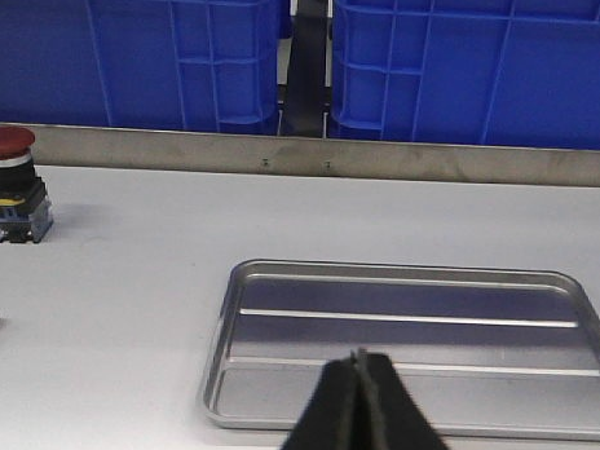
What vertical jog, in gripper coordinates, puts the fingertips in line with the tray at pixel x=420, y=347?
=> Down 0.13 m
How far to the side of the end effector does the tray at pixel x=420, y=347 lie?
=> Right 0.04 m
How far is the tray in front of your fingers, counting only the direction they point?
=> 0.23 m
